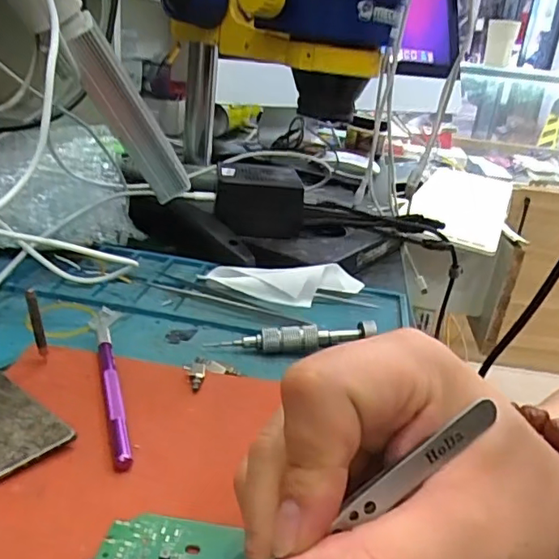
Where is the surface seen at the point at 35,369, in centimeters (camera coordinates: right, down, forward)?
(-13.1, 4.8, 30.4)

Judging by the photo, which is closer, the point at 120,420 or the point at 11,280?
the point at 120,420

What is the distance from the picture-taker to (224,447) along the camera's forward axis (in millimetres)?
262

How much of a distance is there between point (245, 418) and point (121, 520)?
0.267ft

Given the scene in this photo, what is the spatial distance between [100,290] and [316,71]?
257mm

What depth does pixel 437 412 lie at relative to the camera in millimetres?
167

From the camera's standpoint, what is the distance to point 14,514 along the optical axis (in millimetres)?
217

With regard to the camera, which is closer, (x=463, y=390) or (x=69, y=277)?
(x=463, y=390)

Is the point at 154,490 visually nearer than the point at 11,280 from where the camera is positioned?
Yes

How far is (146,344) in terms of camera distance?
0.357m

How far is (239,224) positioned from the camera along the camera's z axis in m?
0.508

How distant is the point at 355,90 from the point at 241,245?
182 mm

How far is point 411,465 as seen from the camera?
0.542ft

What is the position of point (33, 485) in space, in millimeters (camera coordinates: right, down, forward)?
(-100, 84, 230)

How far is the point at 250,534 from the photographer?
6.53 inches

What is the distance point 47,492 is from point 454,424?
163 mm

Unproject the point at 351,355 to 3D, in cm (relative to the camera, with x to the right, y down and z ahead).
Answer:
(2.0, 2.1, 16.0)

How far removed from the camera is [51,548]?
20.5cm

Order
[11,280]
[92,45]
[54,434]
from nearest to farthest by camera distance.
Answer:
1. [54,434]
2. [92,45]
3. [11,280]

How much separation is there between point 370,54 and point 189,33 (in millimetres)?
196

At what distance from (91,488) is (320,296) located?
0.808 ft

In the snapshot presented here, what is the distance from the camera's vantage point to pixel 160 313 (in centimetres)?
39.0

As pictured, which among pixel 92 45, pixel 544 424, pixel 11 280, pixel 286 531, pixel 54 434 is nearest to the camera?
pixel 286 531
